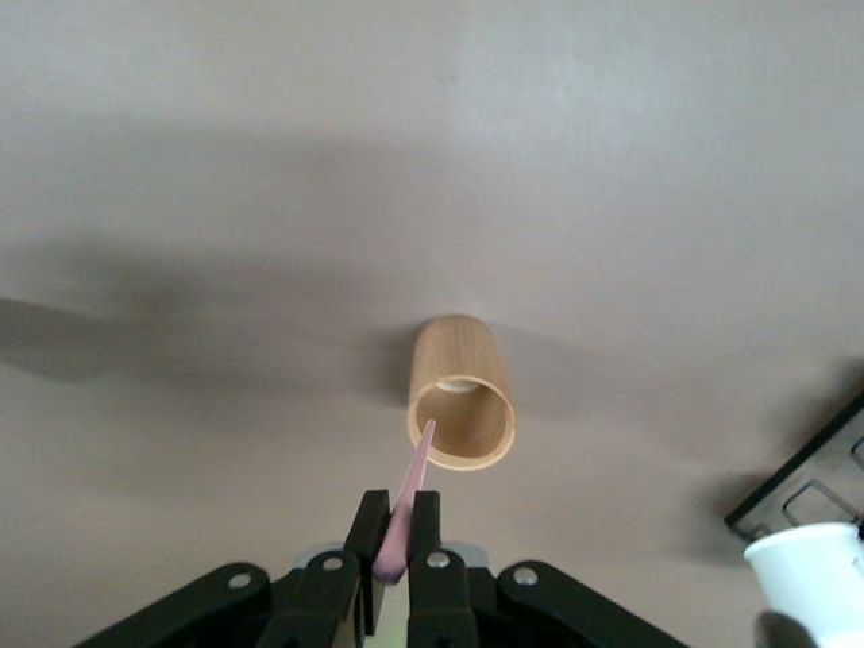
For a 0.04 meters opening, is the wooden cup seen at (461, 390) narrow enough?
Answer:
No.
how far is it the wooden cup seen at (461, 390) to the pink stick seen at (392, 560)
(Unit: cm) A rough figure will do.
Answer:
About 36 centimeters.
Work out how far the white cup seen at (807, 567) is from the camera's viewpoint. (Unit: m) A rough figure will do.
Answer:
About 0.43 meters.
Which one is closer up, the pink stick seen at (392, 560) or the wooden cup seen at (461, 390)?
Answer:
The pink stick.
